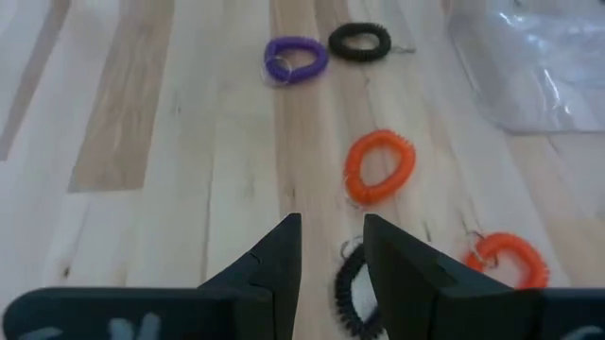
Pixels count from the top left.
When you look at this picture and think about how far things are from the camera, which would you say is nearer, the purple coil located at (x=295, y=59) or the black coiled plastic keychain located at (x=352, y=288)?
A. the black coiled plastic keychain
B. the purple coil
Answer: A
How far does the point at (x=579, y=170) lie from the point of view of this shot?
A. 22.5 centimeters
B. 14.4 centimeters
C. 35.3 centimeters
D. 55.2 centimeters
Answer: A
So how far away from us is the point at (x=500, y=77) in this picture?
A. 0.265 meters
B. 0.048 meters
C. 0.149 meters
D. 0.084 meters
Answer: A
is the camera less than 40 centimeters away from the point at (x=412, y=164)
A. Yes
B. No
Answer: A
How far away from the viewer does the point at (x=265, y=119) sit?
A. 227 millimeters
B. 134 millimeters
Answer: A
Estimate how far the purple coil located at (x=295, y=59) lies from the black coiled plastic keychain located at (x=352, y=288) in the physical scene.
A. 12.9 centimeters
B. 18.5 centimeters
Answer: B
